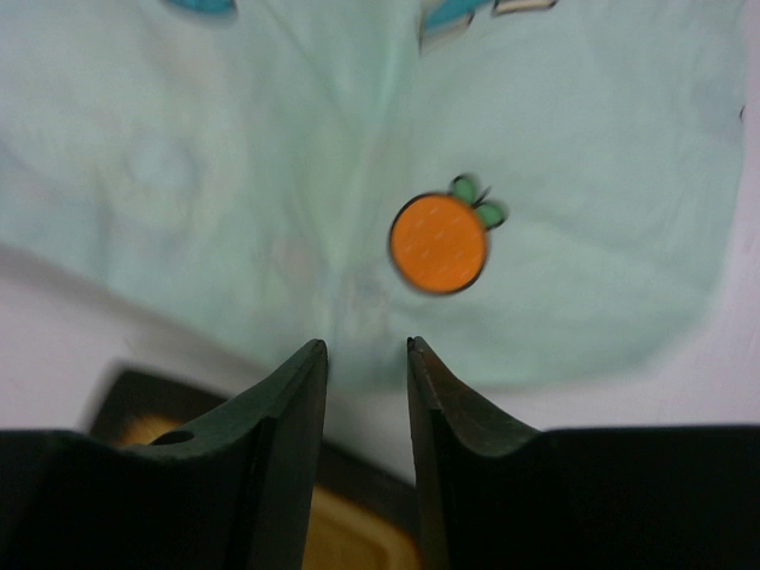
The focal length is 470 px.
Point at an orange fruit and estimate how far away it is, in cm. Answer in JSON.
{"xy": [438, 244], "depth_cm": 21.6}
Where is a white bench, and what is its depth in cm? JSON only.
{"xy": [730, 374], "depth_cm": 20.0}
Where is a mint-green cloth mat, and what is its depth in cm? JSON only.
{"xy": [238, 178], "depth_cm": 22.3}
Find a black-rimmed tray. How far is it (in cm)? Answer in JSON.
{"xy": [126, 394], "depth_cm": 21.3}
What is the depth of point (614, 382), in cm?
20.6
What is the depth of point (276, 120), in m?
0.224
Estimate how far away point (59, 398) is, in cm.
24.2
